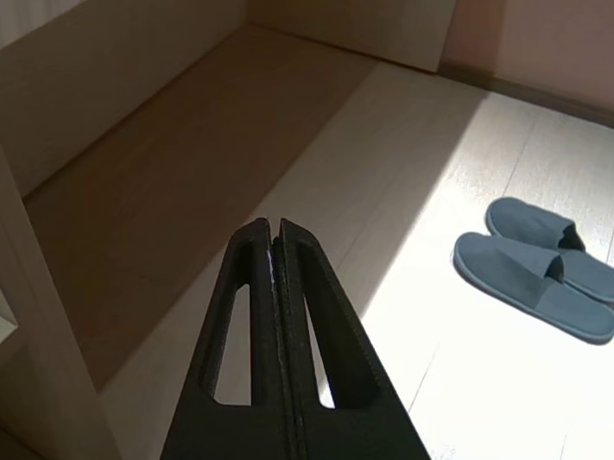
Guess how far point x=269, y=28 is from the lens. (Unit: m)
Approximately 1.54 meters

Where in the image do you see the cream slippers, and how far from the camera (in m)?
Not visible

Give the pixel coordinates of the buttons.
Buttons not found

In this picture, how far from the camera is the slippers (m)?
Approximately 0.93 meters

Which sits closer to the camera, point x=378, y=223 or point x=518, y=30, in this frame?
Point x=378, y=223

